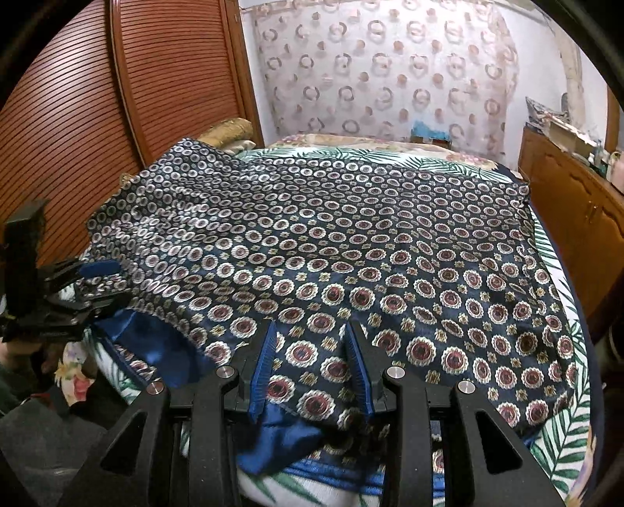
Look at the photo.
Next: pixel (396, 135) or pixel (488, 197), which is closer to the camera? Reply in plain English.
Pixel (488, 197) is closer.

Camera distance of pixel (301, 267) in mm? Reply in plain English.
201 millimetres or so.

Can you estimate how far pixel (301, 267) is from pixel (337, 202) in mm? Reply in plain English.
116 millimetres or so.

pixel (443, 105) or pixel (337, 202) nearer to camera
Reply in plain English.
Looks like pixel (337, 202).

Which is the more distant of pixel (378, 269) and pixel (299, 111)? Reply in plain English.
Pixel (299, 111) is further away.

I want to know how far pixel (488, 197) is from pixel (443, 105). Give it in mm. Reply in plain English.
I get 1861 millimetres.

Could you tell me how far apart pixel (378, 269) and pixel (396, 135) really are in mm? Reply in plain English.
Roughly 2031 millimetres in a straight line.

